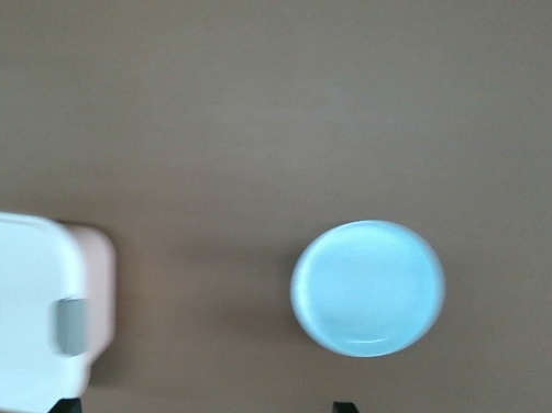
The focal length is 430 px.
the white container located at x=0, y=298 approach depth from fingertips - 32.3 centimetres.
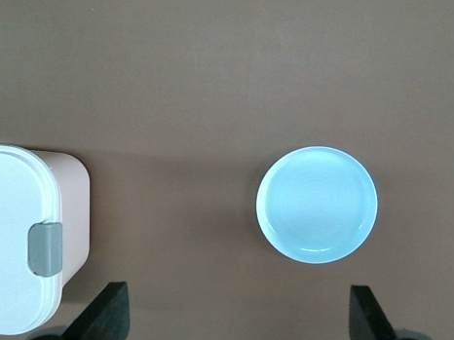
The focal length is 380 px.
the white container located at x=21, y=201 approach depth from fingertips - 28.0 centimetres.
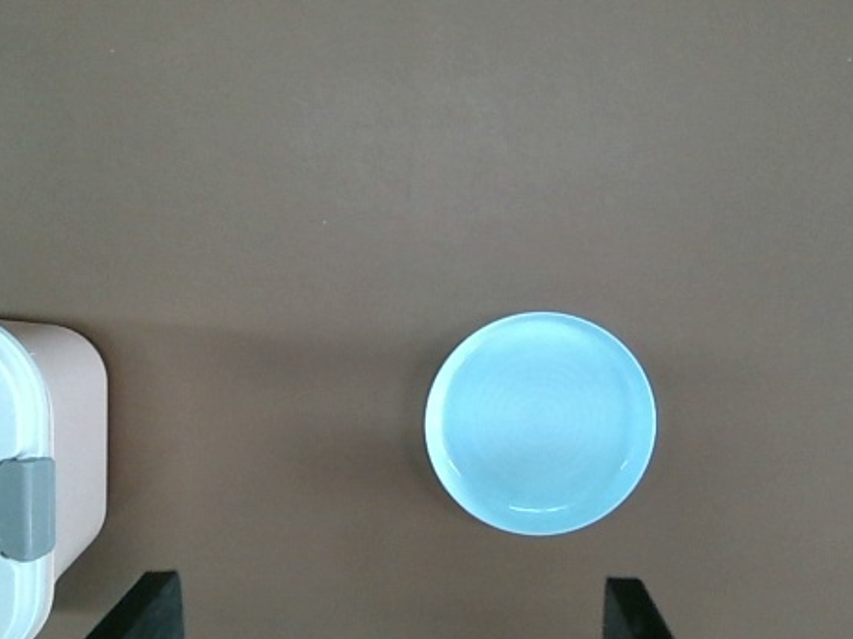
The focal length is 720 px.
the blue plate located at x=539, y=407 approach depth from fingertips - 41.8 centimetres.
